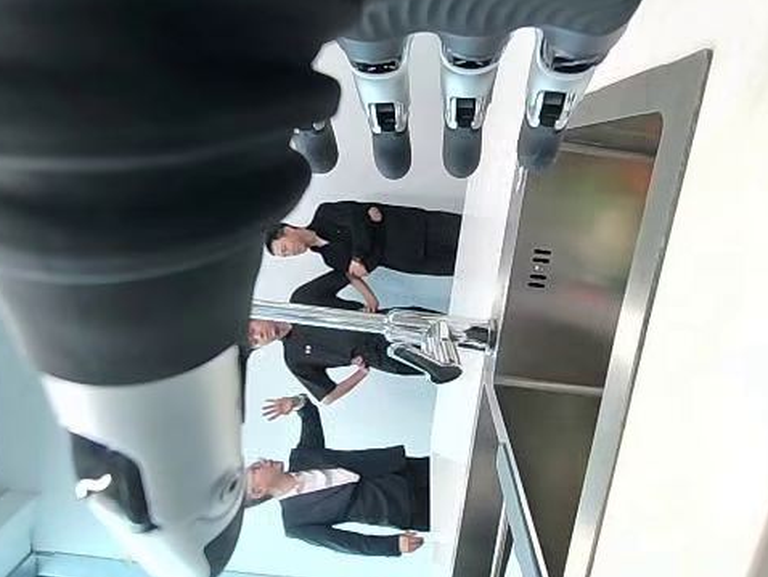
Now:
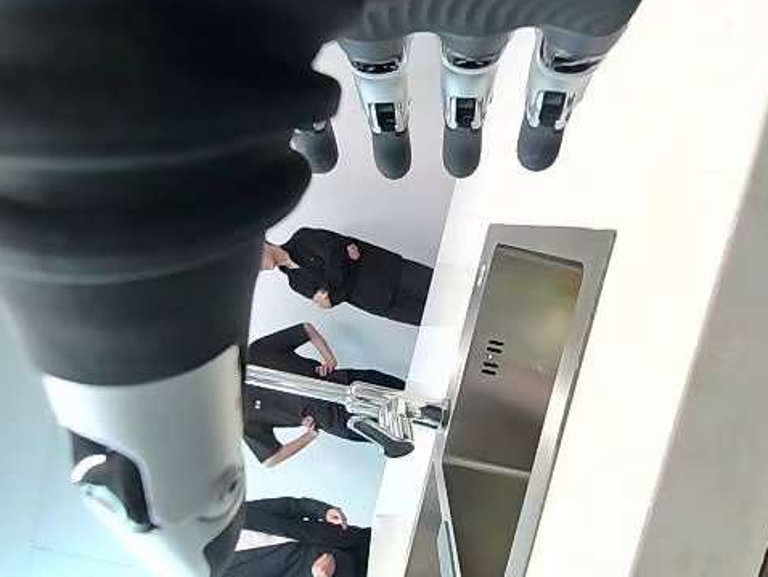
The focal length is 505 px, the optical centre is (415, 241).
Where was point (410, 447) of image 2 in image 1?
[458, 371]
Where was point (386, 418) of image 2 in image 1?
[429, 344]
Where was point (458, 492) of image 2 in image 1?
[515, 413]
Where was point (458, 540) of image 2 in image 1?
[519, 462]
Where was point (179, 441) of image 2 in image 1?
on the gripper
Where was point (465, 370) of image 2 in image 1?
[510, 285]
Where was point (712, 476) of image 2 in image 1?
out of view
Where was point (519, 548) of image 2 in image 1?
[597, 470]
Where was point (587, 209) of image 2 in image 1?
[655, 55]
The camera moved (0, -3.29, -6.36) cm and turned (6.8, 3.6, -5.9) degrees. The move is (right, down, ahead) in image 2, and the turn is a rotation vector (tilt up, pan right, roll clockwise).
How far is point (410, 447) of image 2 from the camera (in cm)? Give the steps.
Match in image 1: (458, 371)
Lens distortion: small
Corrected for the turn = (458, 371) rotated by (-6.8, -3.6, 5.9) degrees = (410, 439)
Parallax in y = 439 - 447 = -8 px, too small to triangulate
Estimated depth ~ 61.5 cm
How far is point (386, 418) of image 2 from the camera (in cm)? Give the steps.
Match in image 1: (429, 344)
Lens distortion: small
Corrected for the turn = (429, 344) rotated by (-6.8, -3.6, 5.9) degrees = (383, 408)
Parallax in y = 408 - 418 = -10 px
Pixels from centre = 408 - 241 = 167 px
Depth = (focal length * move down - pixels from centre * move ahead) / parallax = (505 * (-3.29) - 167 * (-6.36)) / (-10) = (-1661.45 - (-1062.12)) / (-10) = -599.33 / (-10) = 59.9 cm
